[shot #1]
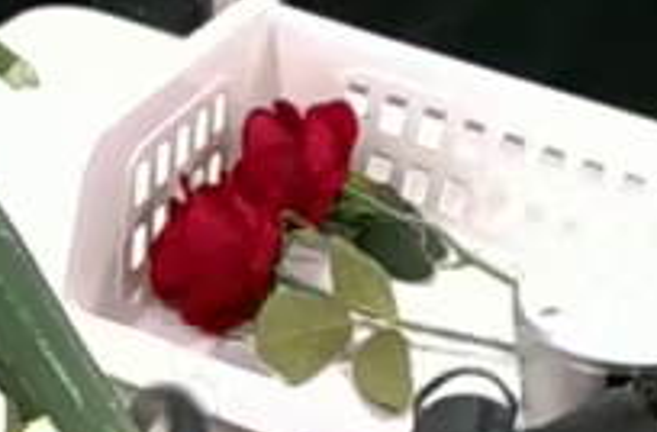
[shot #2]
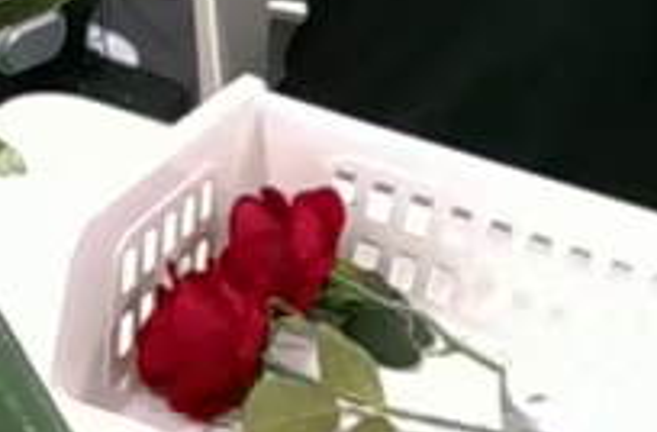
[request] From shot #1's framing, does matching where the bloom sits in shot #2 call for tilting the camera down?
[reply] No
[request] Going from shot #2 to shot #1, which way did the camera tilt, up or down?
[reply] Down
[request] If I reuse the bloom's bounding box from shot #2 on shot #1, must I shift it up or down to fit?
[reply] Up
